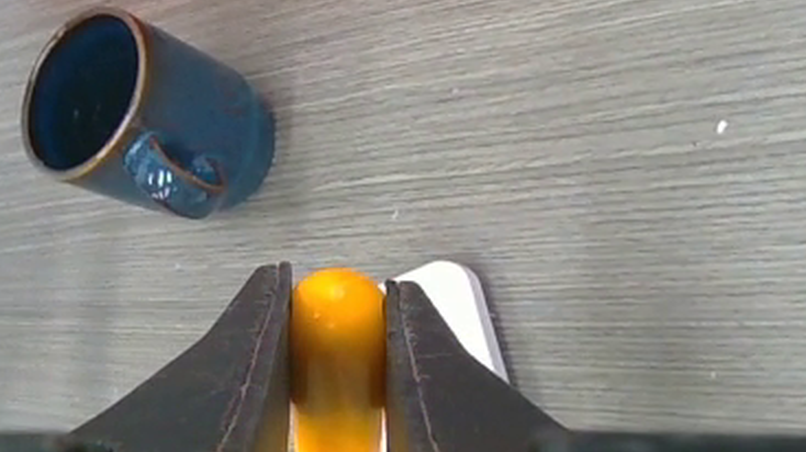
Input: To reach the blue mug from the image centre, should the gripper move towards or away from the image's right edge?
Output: away from
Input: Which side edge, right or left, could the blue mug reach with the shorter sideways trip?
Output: left
